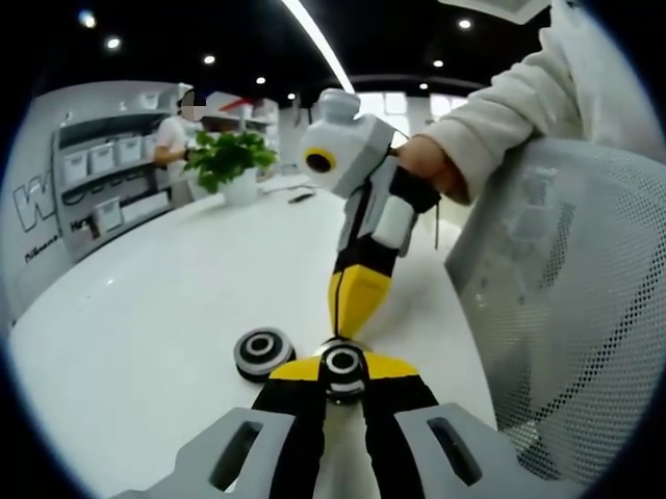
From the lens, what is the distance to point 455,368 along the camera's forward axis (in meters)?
0.126

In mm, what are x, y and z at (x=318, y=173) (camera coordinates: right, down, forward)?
(-17, -72, 184)

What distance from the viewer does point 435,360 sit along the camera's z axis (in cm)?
13.6

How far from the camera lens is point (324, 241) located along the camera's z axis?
0.349m

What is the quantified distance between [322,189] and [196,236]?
0.535 meters

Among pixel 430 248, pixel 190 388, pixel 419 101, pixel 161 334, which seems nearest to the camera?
pixel 190 388

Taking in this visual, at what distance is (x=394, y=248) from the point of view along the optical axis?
0.145 meters

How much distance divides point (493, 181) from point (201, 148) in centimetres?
88.4

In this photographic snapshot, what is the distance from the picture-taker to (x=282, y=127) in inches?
165.98

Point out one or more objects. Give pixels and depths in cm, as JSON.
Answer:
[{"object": "metal wheel", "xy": [343, 368], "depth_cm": 11.8}]

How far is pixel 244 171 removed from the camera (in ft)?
2.298

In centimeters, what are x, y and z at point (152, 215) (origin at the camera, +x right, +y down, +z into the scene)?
(-196.3, -42.2, 170.1)

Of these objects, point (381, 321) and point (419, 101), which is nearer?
point (381, 321)

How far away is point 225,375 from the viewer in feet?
0.430

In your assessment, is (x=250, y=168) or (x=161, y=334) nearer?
(x=161, y=334)

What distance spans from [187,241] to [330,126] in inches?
17.09

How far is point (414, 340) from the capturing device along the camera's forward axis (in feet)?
0.515

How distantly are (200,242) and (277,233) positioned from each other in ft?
0.578
